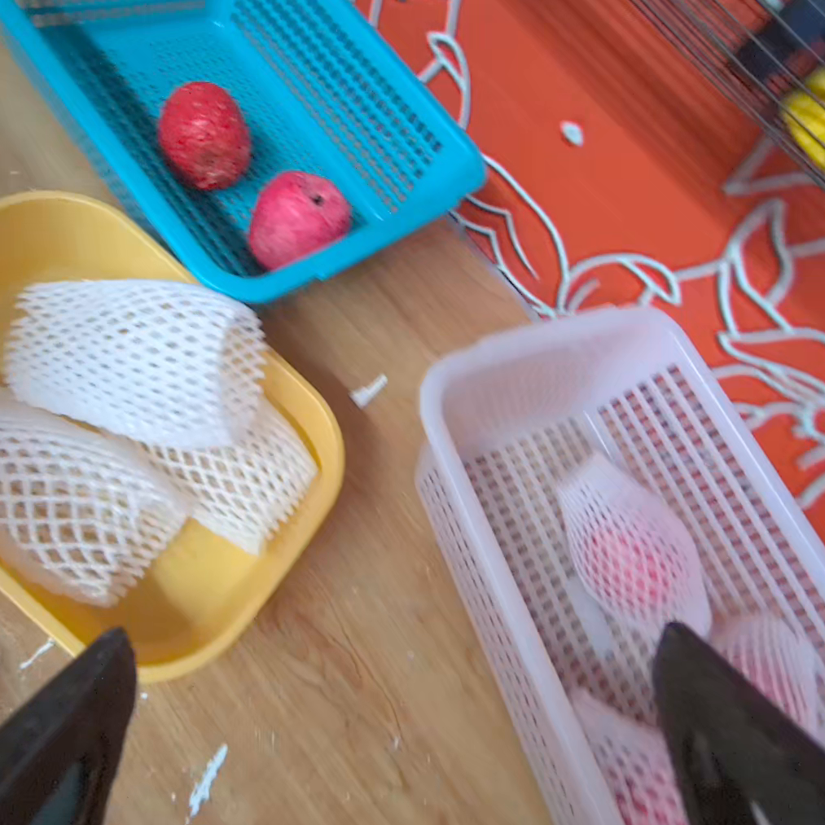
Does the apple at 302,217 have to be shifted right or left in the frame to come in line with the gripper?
right

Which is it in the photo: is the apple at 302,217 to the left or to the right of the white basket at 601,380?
left

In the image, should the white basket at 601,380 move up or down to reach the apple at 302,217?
up

